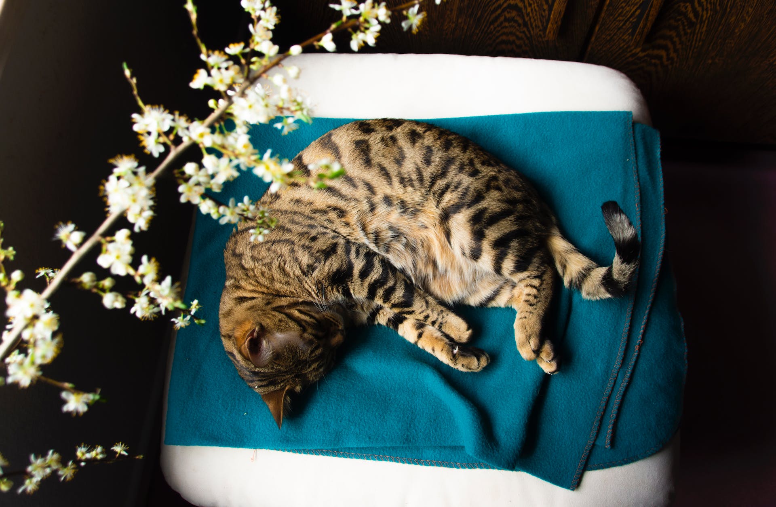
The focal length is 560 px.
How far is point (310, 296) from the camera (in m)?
0.560
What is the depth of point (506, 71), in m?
0.665
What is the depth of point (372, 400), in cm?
55.6
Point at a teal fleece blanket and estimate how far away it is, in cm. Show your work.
Location: (502, 395)
Edge pixels: (168, 422), (669, 279)
Apparent size = sqrt((669 - 168)**2 + (422 - 279)**2) = 521 px
Physical size ~ 52.0 cm
Depth = focal length * physical size / apparent size = 560 * 52.0 / 521 = 55.9 cm
